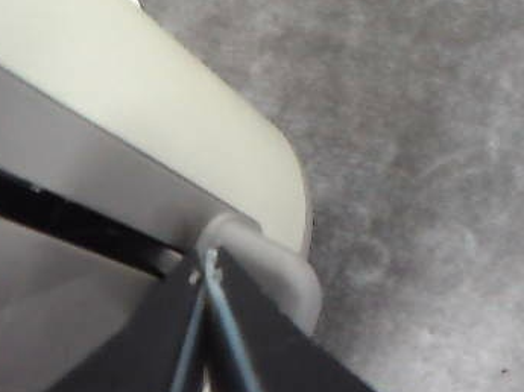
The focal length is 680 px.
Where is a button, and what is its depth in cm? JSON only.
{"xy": [274, 269], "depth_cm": 14.5}
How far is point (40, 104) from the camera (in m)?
0.11
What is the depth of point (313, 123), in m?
0.23
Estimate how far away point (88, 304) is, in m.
0.12
